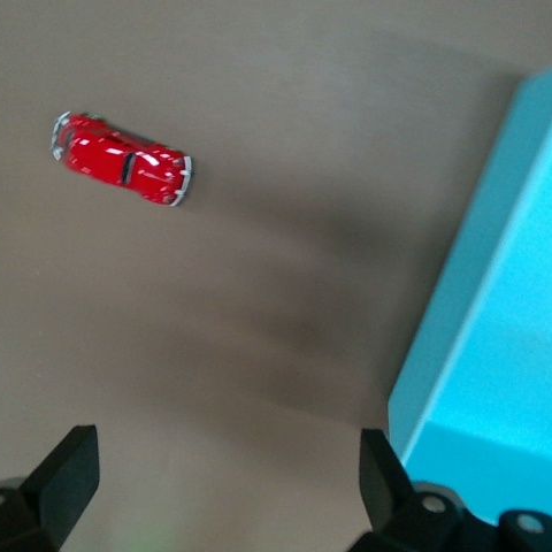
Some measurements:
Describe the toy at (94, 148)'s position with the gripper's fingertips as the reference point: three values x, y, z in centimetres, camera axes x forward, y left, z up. (18.0, 11.9, 16.0)
